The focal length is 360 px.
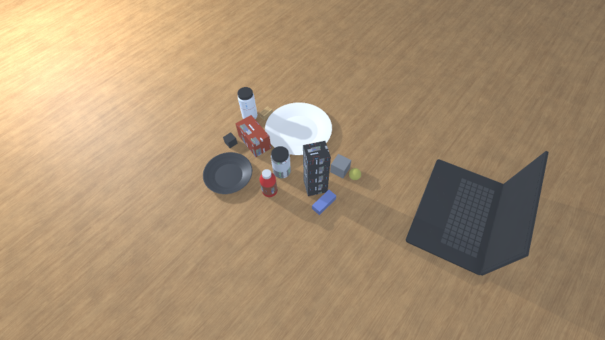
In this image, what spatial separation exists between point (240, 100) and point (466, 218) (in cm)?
88.5

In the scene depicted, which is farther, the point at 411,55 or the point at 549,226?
the point at 411,55

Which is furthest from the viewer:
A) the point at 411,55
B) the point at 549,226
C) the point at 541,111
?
the point at 411,55

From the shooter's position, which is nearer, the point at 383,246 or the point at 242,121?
the point at 383,246

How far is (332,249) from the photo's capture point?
3.695 feet

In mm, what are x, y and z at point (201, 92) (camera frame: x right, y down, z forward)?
(-423, -324, 1497)

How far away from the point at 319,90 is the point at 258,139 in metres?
0.395

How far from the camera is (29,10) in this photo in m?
1.823

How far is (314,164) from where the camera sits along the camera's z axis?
41.99 inches

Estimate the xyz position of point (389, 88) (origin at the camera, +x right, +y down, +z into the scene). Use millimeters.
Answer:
(363, -341, 1494)

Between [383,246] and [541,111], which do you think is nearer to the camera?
[383,246]

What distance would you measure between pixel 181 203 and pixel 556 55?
5.589ft

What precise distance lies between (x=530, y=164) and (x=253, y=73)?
3.610ft

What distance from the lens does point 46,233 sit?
116.9 centimetres

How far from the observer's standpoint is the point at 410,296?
3.433ft

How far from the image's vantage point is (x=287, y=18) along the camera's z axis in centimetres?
175.6

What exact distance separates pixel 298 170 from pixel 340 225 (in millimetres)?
256

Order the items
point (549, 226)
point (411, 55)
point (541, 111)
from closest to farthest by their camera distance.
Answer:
point (549, 226)
point (541, 111)
point (411, 55)

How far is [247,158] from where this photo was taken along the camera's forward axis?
50.63 inches

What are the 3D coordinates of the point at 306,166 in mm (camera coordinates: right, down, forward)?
(13, -11, 1086)

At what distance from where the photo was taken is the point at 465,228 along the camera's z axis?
1143 millimetres

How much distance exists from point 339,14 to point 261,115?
751mm

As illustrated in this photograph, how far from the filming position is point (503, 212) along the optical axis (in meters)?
1.117
